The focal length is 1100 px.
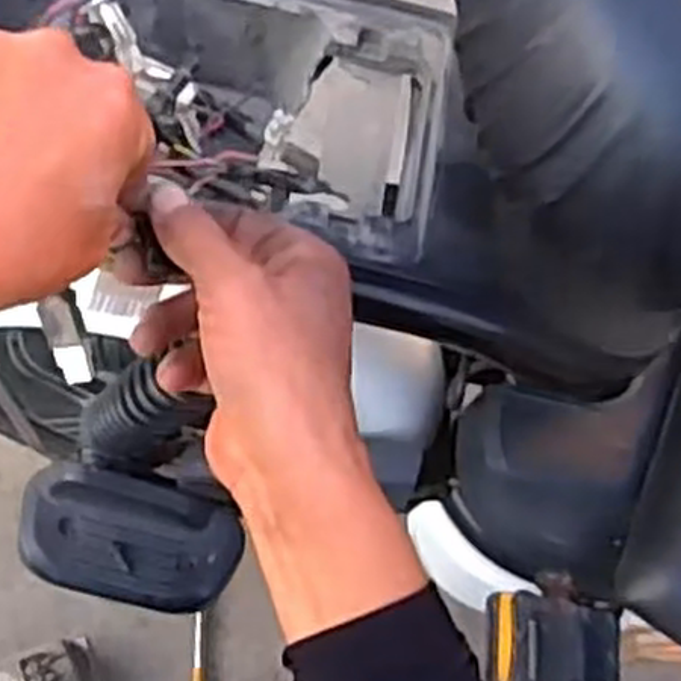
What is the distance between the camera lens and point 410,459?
0.703 m

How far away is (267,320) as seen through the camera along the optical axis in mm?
395

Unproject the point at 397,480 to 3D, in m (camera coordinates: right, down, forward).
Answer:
(0.034, 0.089, 0.700)

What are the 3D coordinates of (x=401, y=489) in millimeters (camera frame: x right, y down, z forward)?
(37, 94, 700)

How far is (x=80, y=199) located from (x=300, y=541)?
0.480 feet

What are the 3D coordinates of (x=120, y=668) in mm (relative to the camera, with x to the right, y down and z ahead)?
(-189, 283, 921)

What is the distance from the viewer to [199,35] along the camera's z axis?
0.549 m

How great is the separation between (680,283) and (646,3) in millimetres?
88

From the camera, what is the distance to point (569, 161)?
368 mm

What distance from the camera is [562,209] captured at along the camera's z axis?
380 millimetres

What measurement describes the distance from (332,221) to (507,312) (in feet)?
0.284

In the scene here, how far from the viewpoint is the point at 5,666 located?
914mm

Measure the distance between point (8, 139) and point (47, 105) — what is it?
19 mm

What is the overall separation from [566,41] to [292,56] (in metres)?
0.217

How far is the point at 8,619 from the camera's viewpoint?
0.944 metres

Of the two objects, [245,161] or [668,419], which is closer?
[245,161]

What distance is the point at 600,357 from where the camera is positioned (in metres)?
0.531

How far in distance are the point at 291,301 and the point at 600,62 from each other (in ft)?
0.428

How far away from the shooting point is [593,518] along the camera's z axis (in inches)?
26.29
